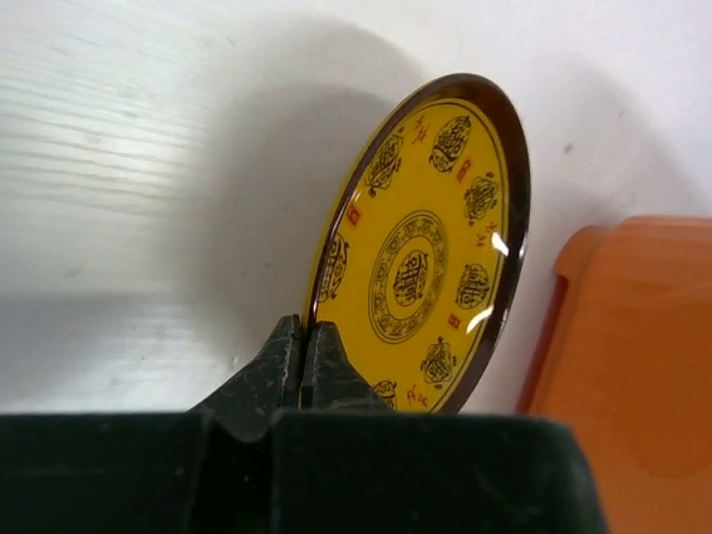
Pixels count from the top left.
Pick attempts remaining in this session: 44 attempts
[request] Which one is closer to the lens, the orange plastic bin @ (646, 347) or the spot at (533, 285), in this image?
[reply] the orange plastic bin @ (646, 347)
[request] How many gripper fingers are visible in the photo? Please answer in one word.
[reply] Two
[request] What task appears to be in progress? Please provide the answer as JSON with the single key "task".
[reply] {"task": "handling a patterned plate with the gripper"}
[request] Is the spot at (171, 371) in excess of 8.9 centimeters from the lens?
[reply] yes
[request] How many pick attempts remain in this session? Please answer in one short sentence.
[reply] There are 44 pick attempts remaining in this session.
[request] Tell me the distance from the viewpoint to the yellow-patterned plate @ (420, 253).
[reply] 21.9 centimeters
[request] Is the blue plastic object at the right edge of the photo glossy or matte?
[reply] The plastic object at the right edge is orange, not blue.
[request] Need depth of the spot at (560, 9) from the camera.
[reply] 28.7 centimeters
